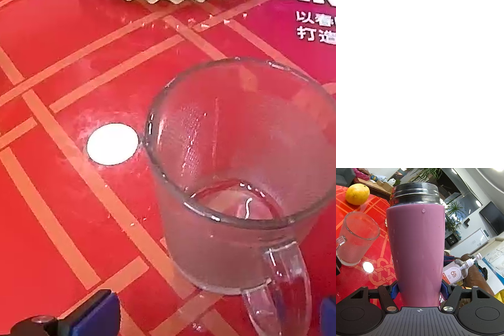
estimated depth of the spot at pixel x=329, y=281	0.20 m
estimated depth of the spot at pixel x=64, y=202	0.23 m
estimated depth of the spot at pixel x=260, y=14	0.31 m
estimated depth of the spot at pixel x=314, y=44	0.29 m
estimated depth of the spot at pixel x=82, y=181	0.24 m
